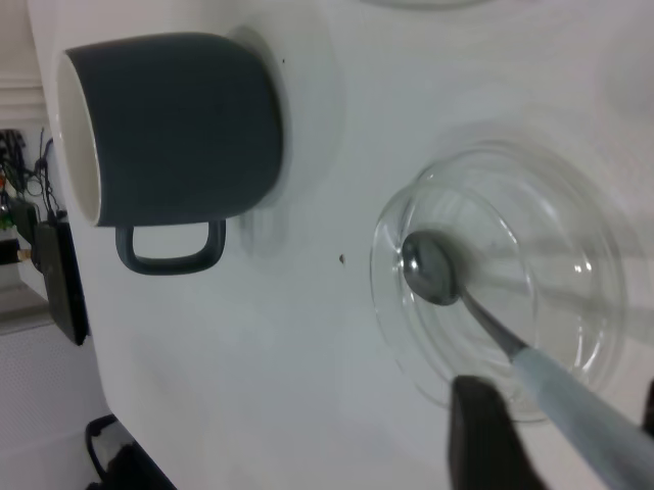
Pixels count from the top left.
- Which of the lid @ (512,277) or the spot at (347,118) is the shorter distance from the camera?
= lid @ (512,277)
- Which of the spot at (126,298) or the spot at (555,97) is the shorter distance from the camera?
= spot at (555,97)
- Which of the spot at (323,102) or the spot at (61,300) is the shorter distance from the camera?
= spot at (323,102)
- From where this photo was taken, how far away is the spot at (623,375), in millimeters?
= 171
